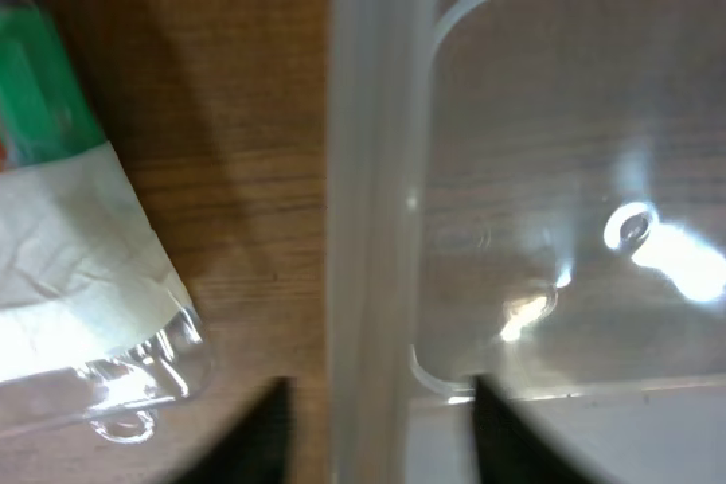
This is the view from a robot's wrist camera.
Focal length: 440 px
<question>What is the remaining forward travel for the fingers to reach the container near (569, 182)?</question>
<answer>about 6.4cm</answer>
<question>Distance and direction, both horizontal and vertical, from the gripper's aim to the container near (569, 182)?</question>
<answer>right 6.0cm, then up 2.8cm</answer>
